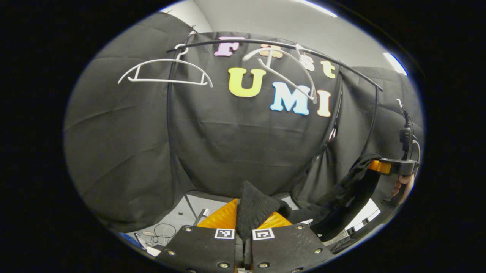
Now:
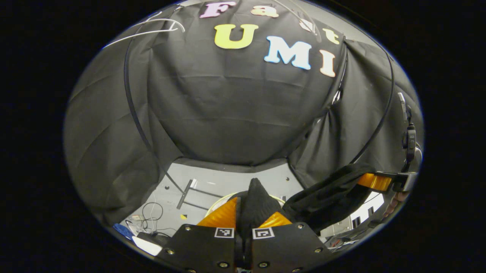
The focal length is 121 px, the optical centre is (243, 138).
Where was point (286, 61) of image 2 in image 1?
[288, 108]
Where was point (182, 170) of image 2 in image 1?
[195, 200]
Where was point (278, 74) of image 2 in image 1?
[282, 121]
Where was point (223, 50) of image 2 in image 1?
[236, 97]
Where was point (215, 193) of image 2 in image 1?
hidden
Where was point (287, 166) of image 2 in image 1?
[290, 198]
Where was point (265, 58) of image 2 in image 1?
[271, 107]
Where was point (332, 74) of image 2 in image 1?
[328, 114]
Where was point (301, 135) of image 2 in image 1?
[302, 172]
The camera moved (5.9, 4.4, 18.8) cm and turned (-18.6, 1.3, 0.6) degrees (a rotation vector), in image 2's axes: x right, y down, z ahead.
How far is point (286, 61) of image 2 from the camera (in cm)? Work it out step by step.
In image 1: (288, 108)
Lens distortion: too large to triangulate
Depth ≈ 68.4 cm
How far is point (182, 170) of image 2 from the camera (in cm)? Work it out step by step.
In image 1: (195, 200)
Lens distortion: too large to triangulate
Depth ≈ 106.3 cm
